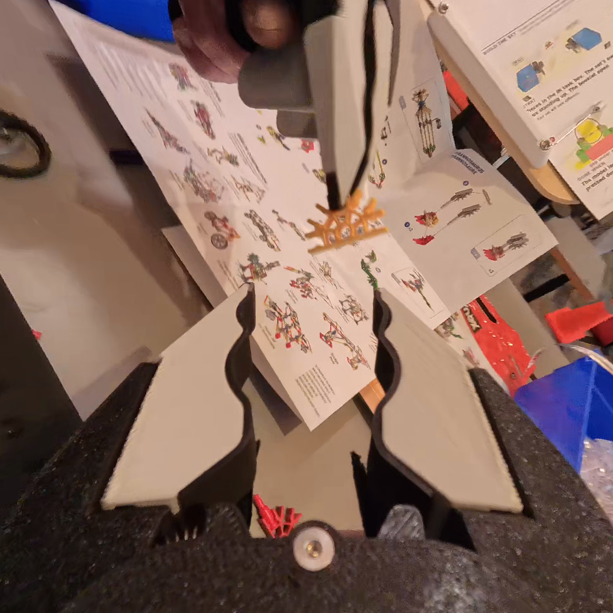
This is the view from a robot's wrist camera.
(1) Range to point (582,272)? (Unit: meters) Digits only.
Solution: 1.504
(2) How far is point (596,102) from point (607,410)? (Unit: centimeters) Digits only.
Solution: 35.4
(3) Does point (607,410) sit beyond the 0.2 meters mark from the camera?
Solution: Yes.
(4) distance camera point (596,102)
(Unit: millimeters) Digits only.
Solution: 391
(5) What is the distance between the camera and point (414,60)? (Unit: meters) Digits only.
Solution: 0.431
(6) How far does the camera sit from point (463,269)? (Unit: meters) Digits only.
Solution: 0.424
